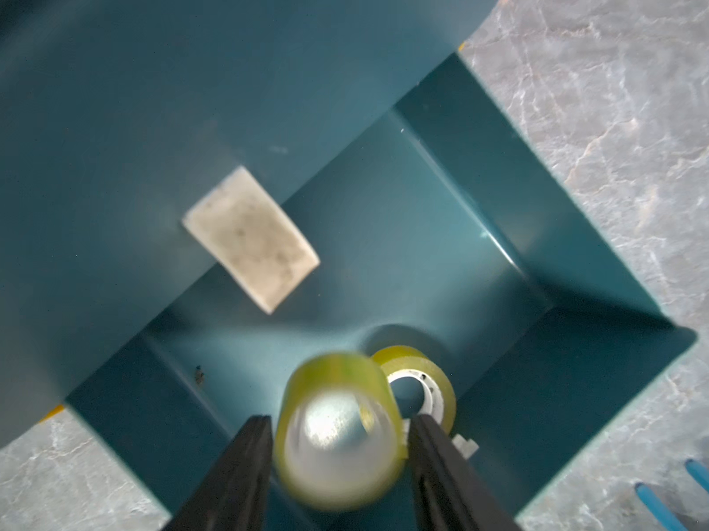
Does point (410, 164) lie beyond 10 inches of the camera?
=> No
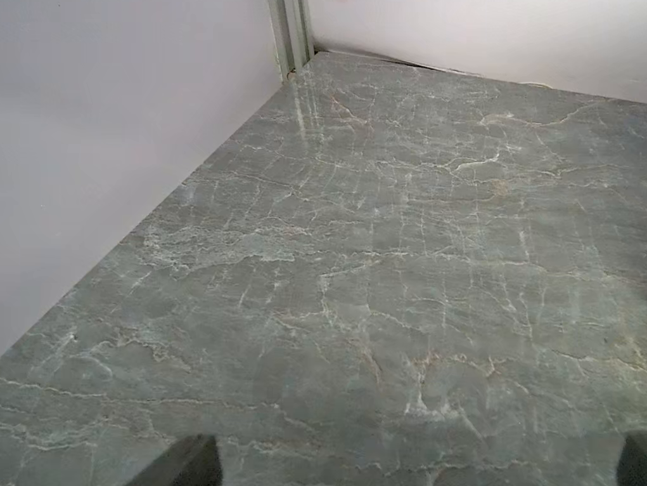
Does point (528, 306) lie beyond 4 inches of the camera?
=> Yes
